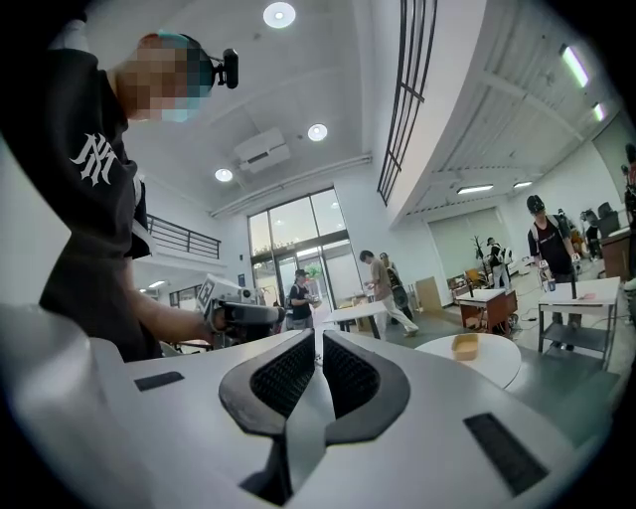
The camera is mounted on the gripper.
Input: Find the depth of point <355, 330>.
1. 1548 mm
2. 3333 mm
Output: 2
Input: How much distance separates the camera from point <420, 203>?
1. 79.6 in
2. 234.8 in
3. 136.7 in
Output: 3
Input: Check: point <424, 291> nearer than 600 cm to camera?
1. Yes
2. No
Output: 1
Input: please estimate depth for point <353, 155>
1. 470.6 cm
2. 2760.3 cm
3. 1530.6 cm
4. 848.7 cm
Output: 1
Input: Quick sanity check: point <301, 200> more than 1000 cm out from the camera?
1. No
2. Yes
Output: 1
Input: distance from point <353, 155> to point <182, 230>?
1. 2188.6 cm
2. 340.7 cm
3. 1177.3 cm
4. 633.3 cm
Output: 4
